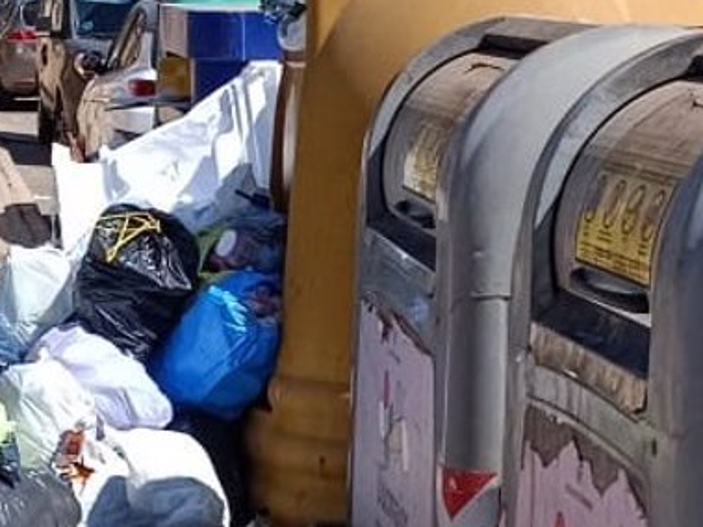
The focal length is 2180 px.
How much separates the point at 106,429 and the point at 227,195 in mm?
1950

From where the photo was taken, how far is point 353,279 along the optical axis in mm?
6454

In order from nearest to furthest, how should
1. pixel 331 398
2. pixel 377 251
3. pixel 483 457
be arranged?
pixel 483 457
pixel 377 251
pixel 331 398

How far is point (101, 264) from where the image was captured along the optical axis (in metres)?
7.69

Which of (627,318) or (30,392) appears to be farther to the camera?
(30,392)

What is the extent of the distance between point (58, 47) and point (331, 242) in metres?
15.9

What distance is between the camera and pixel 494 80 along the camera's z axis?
500 cm

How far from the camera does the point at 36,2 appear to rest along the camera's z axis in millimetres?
32457

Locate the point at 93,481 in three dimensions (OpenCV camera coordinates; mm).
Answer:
(-809, 684, 6840)

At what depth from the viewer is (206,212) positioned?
338 inches

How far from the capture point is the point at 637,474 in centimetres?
338

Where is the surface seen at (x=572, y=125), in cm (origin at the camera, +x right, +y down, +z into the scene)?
(40, -25, 393)

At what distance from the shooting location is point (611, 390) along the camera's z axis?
351cm

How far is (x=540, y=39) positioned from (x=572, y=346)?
1.51 metres

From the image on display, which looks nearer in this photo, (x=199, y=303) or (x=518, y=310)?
(x=518, y=310)

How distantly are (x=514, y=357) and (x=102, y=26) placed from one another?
59.1ft

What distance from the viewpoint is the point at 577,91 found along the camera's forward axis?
4549 mm

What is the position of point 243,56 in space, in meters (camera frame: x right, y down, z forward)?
(-0.56, -1.08, 11.44)

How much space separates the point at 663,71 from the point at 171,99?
348 inches

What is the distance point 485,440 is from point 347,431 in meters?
1.96

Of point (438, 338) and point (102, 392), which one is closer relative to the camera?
point (438, 338)

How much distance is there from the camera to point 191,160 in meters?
9.49

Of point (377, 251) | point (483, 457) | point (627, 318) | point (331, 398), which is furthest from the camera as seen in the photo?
point (331, 398)
